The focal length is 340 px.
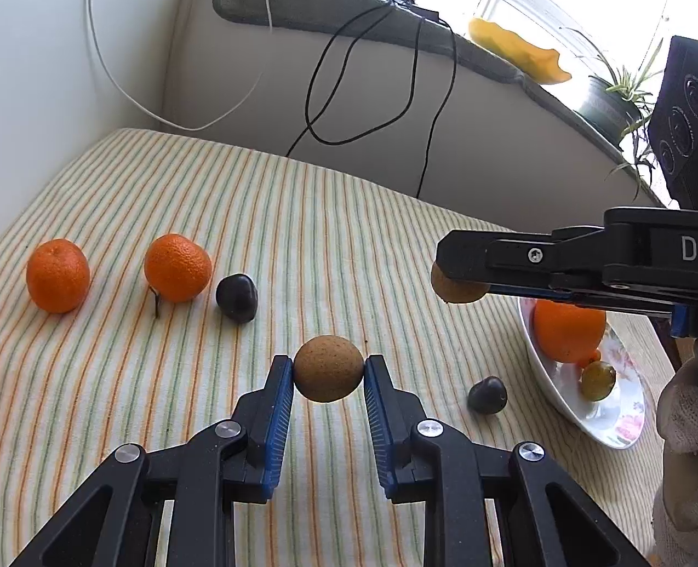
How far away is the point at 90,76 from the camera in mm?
182

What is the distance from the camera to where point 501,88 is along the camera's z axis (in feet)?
1.27

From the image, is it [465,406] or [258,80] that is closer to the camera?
[465,406]

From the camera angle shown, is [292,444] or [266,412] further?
[292,444]

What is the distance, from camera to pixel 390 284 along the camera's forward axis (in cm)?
23.7

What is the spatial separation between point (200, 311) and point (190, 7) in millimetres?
398

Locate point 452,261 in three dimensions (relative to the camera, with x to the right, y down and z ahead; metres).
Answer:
(0.038, -0.008, 0.118)

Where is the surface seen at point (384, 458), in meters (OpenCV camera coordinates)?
(0.009, 0.043, 0.075)

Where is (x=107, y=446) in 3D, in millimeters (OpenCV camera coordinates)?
(-99, 69, 101)

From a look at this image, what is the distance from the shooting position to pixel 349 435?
0.15 meters

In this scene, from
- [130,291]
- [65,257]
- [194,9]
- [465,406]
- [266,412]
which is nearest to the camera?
[266,412]

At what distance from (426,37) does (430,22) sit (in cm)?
2.5

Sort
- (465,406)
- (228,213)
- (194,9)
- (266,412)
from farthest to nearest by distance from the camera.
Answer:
(194,9) > (228,213) > (465,406) > (266,412)

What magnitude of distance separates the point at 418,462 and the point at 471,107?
471 mm

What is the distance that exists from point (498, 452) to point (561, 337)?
0.18 m

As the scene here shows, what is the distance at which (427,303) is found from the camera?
0.787 feet

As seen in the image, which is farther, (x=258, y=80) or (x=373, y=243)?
(x=258, y=80)

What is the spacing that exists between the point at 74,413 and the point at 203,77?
0.41 metres

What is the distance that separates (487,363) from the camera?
0.22 metres

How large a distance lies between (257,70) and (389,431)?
16.74 inches

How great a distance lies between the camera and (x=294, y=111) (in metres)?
0.39

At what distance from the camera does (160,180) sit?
0.23 metres

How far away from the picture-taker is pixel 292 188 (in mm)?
278
